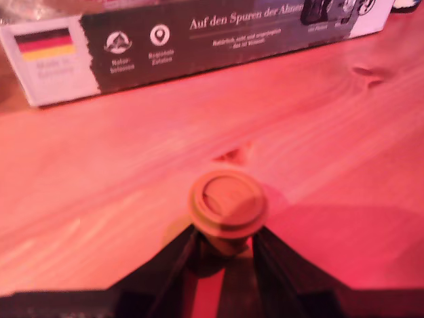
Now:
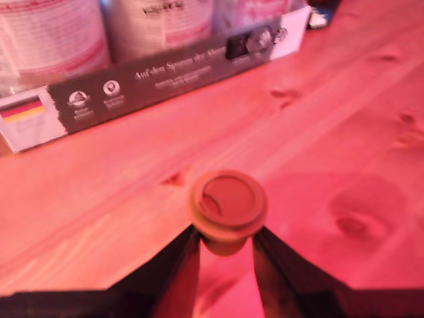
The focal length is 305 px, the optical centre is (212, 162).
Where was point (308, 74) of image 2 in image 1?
[399, 55]
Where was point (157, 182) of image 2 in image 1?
[209, 158]
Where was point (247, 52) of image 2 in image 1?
[326, 19]
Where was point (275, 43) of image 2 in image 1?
[359, 14]
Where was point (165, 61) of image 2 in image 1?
[230, 9]
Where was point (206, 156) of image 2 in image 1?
[274, 132]
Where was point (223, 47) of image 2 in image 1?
[300, 5]
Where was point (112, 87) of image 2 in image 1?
[161, 36]
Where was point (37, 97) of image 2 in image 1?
[67, 30]
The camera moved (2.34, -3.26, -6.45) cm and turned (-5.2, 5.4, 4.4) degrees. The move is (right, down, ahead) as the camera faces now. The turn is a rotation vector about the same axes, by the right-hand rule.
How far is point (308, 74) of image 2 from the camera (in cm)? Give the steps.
Match in image 1: (399, 55)
Lens distortion: small
Without the rotation = (399, 55) rotated by (5.2, -5.4, -4.4) degrees = (358, 16)
Parallax in y = 16 − 74 = -58 px
Pixels from centre = 16 − 162 = -146 px
Depth = (focal length × move down − pixels from centre × move ahead) ÷ parallax = (305 × (-3.26) − (-146) × (-6.45)) ÷ (-58) = (-994.3 − 941.7) ÷ (-58) = -1936 ÷ (-58) = 33.4 cm
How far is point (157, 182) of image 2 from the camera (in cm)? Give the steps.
Match in image 1: (209, 158)
Lens distortion: small
Without the rotation = (209, 158) rotated by (5.2, -5.4, -4.4) degrees = (179, 131)
Parallax in y = 131 − 182 = -51 px
Pixels from centre = 131 − 162 = -31 px
Depth = (focal length × move down − pixels from centre × move ahead) ÷ parallax = (305 × (-3.26) − (-31) × (-6.45)) ÷ (-51) = (-994.3 − 199.95) ÷ (-51) = -1194.25 ÷ (-51) = 23.4 cm
